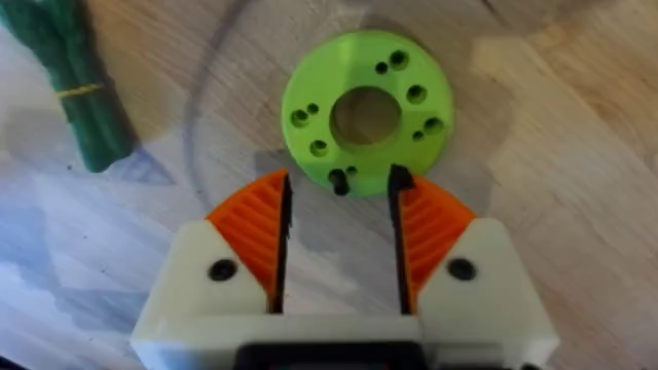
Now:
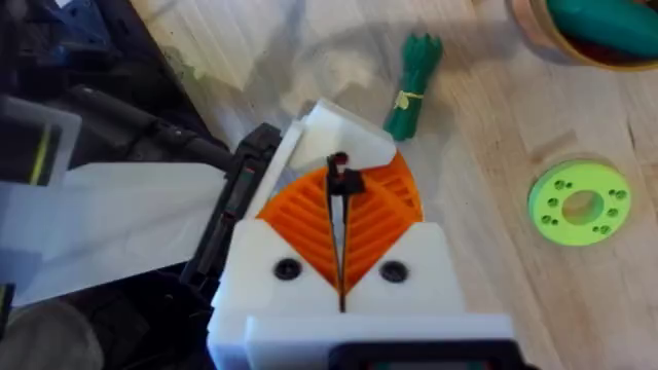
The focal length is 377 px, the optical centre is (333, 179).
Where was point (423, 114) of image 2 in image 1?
[134, 111]
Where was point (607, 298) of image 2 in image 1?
[580, 264]
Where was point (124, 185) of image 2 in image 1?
out of view
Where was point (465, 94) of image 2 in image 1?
[168, 51]
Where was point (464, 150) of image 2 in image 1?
[227, 138]
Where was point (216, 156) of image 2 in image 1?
out of view
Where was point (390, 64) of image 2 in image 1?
[35, 57]
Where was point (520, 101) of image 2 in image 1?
[257, 21]
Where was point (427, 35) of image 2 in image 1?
out of view
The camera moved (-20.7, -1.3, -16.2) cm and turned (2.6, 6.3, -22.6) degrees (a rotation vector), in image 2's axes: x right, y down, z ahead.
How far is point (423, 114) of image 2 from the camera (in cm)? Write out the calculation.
Match in image 1: (134, 111)
Lens distortion: small
Without the rotation = (134, 111) rotated by (-2.6, -6.3, 22.6) degrees = (123, 42)
Parallax in x = 123 − 423 = -300 px
Pixels from centre = 123 − 333 = -210 px
Depth = (focal length × move right − pixels from centre × move ahead) / parallax = (377 × (-20.7) − (-210) × (-16.2)) / (-300) = (-7803.9 − 3402) / (-300) = -11205.9 / (-300) = 37.4 cm
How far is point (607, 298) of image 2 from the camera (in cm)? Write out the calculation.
Match in image 1: (580, 264)
Lens distortion: small
Without the rotation = (580, 264) rotated by (-2.6, -6.3, 22.6) degrees = (477, 354)
Parallax in x = 477 − 607 = -130 px
Pixels from centre = 477 − 333 = 144 px
Depth = (focal length × move right − pixels from centre × move ahead) / parallax = (377 × (-20.7) − 144 × (-16.2)) / (-130) = (-7803.9 − (-2332.8)) / (-130) = -5471.1 / (-130) = 42.1 cm
